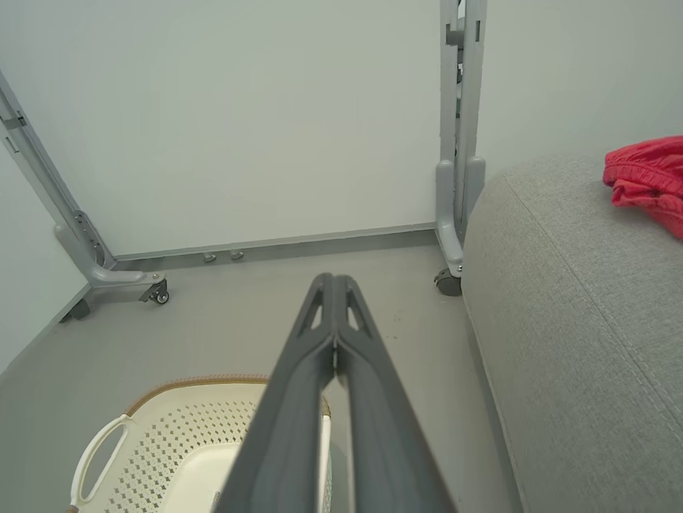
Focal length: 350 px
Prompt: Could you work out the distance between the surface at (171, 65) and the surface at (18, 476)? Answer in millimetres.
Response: ~833mm

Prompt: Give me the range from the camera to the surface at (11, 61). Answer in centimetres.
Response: ~68.8cm

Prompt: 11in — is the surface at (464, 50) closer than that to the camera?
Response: No

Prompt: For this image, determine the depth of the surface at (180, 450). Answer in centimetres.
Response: ~52.1cm

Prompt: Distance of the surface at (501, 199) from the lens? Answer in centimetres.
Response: ~47.1cm

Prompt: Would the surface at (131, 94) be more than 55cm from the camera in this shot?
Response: Yes

